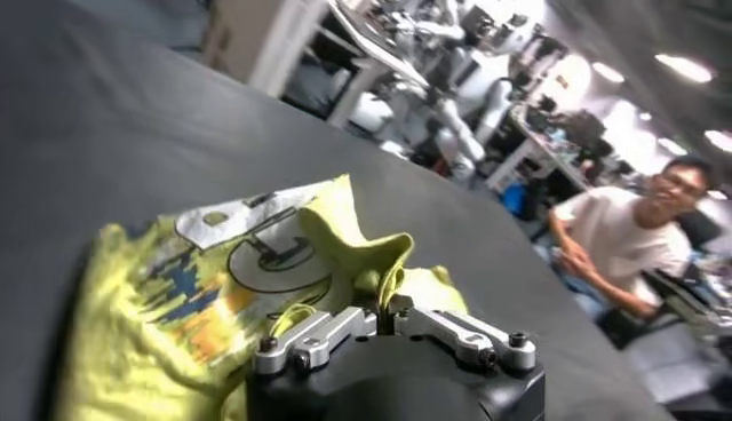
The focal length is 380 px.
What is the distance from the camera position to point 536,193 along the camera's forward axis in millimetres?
4056

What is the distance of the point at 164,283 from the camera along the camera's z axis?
23.9cm

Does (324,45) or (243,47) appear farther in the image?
(324,45)

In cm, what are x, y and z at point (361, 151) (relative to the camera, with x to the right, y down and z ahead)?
(-0.7, -10.2, 64.0)

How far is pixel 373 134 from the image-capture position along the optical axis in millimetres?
3154

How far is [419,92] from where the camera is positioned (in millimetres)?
2326

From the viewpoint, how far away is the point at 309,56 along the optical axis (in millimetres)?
3715

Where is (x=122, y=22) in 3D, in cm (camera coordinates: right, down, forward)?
(-137.1, -106.5, 209.4)

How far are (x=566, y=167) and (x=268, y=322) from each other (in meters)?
4.002

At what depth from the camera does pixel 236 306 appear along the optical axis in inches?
9.95

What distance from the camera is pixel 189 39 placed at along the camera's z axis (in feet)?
7.984

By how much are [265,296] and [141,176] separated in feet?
0.519

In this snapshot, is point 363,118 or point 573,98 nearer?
point 363,118

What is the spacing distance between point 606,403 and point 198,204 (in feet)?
2.018

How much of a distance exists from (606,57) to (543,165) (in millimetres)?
2755

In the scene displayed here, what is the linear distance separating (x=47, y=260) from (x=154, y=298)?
0.070m

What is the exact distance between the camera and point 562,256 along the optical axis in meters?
1.602

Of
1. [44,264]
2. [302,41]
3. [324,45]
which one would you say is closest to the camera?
[44,264]

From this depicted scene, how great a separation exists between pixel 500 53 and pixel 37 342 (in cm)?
223.3

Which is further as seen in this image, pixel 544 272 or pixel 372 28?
pixel 372 28

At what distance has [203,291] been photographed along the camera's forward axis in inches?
9.57

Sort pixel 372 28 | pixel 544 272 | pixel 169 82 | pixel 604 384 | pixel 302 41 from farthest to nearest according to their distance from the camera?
pixel 372 28, pixel 302 41, pixel 544 272, pixel 604 384, pixel 169 82

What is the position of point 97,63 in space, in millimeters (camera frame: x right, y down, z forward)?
(-278, -153, 385)
